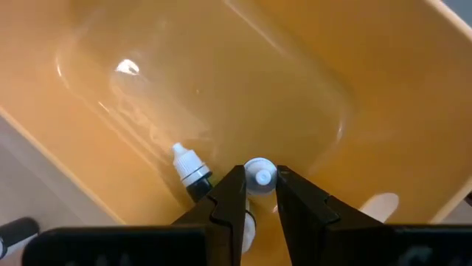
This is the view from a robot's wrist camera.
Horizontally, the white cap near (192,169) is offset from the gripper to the left.
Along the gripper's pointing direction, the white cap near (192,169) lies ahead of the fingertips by 2.6cm.
